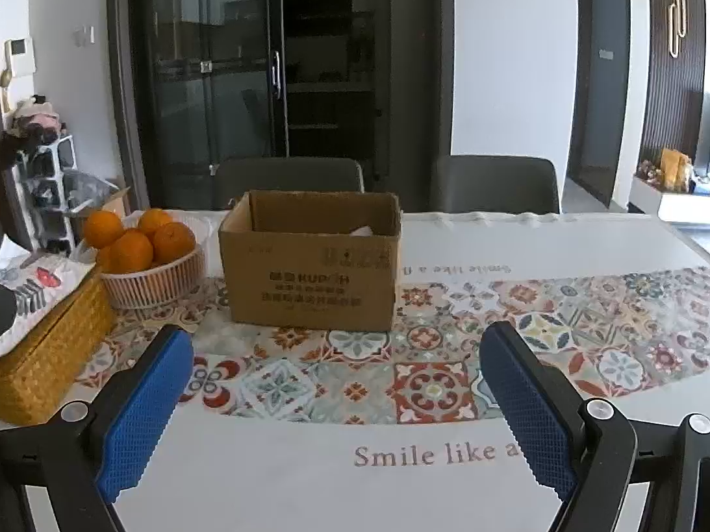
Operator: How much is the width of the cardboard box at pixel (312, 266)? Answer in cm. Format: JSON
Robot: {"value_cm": 22.9}
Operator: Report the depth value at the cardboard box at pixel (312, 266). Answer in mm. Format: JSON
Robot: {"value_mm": 498}
